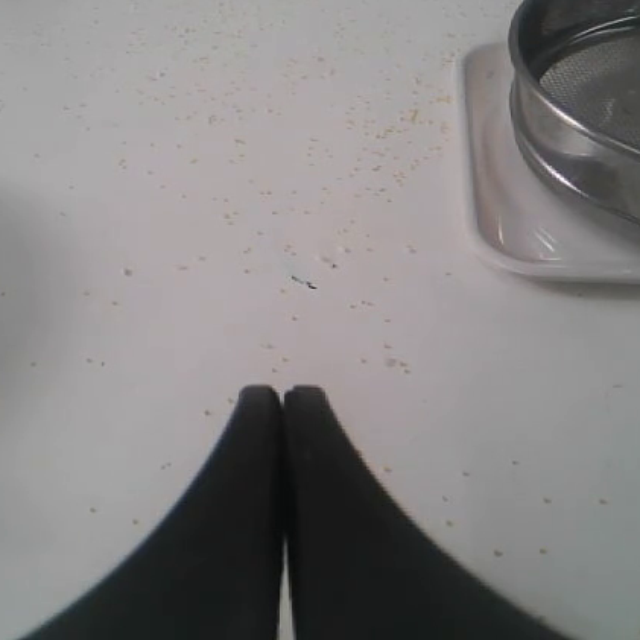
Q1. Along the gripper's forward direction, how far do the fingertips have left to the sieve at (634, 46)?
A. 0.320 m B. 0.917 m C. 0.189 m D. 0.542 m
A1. A. 0.320 m

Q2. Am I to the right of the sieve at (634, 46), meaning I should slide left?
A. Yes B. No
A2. B. No

